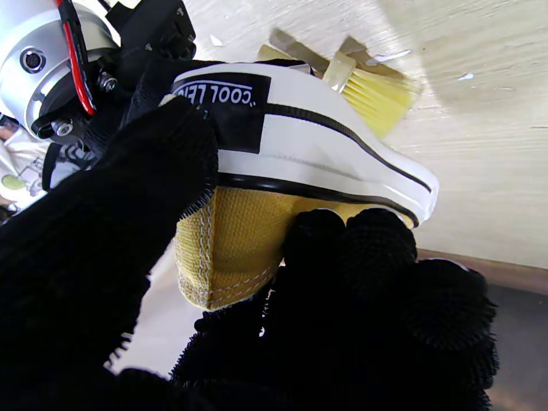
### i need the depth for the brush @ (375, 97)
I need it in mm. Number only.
291

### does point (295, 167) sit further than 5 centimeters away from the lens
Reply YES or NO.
YES.

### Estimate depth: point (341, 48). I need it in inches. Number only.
11.4

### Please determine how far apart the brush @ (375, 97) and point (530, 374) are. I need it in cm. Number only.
40.7

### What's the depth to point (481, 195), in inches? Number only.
14.8

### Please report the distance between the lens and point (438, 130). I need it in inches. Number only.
12.6

